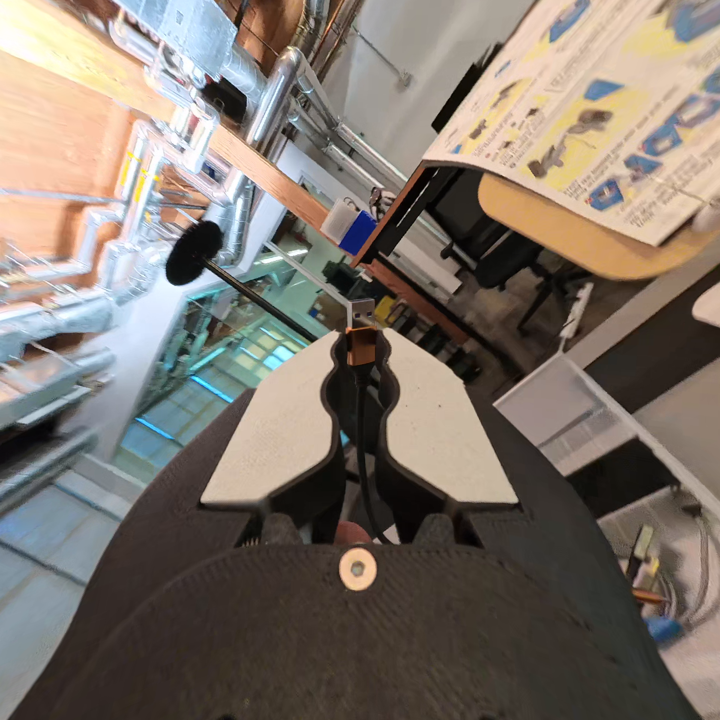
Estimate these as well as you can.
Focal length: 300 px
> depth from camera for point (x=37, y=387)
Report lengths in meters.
2.579 m
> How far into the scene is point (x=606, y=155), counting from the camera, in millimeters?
305 mm
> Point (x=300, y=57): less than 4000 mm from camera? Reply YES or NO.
YES
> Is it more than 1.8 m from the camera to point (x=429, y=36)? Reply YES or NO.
YES
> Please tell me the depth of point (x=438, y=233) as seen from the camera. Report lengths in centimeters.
403.0 cm
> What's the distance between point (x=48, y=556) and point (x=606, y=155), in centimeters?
541.7 cm
